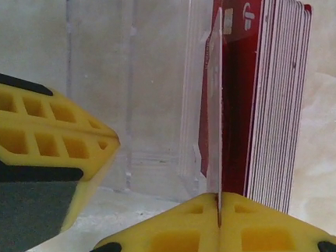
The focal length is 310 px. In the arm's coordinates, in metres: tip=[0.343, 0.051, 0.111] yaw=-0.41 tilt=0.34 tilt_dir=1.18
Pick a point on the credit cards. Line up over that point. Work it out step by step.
Credit cards: pixel (238, 99)
Going straight down, the gripper lands at: (216, 171)
Gap right in the picture ≈ 0.009 m
Gap up in the picture ≈ 0.030 m
Picture right, in the arm's axes = (cos(yaw), sin(yaw)) = (cos(-0.41), sin(-0.41)) = (0.917, -0.399)
Picture up, in the arm's axes = (-sin(yaw), cos(yaw)) = (0.399, 0.917)
Move = gap right * picture right + gap up * picture up = 0.009 * (0.917, -0.399) + 0.030 * (0.399, 0.917) = (0.020, 0.024) m
Goal = tip + move = (0.343, 0.051) + (0.020, 0.024) = (0.363, 0.075) m
Distance to move = sqrt(0.020^2 + 0.024^2) = 0.031 m
Lined up to begin with (within 0.02 m)? 0.031 >= 0.02, so no
